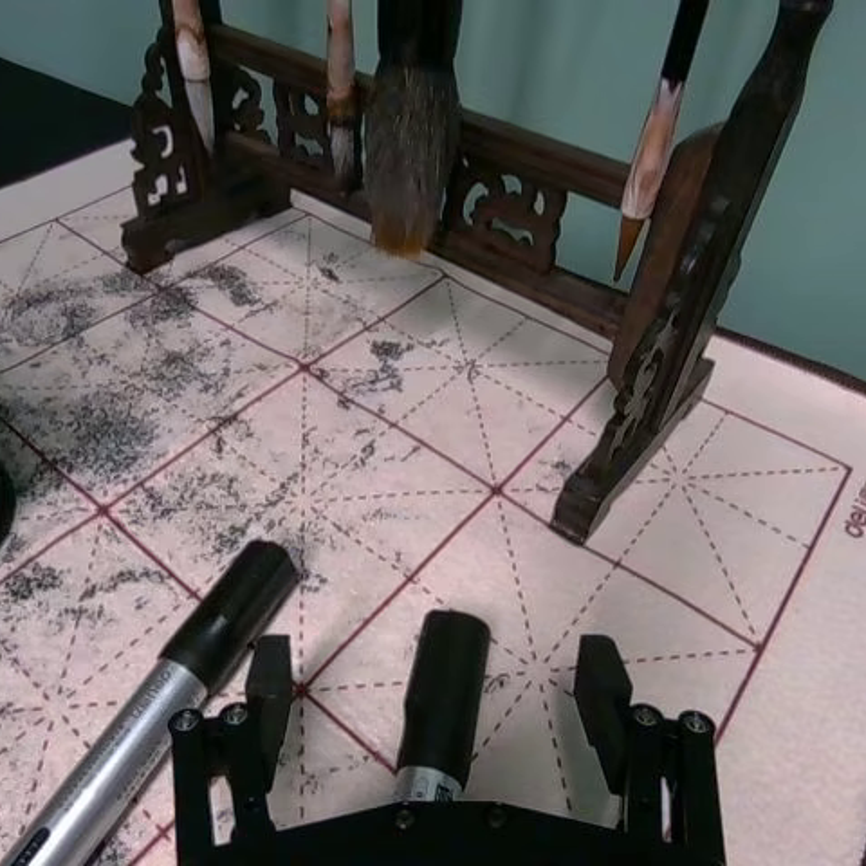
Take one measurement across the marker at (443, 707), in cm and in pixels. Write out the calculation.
True size ≈ 2.0 cm
Edges: (404, 701), (479, 713)
Apparent size = √((479 - 404)² + (713 - 701)²) = 76 px
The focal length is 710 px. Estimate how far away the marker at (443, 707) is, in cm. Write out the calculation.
Depth = focal length × true size / apparent size = 710 × 2.0 / 76 = 18.7 cm
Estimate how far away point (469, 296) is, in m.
0.350
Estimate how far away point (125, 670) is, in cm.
21.0
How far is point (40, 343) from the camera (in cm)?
31.6
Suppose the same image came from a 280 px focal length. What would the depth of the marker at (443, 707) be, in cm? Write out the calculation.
Depth = focal length × true size / apparent size = 280 × 2.0 / 76 = 7.4 cm
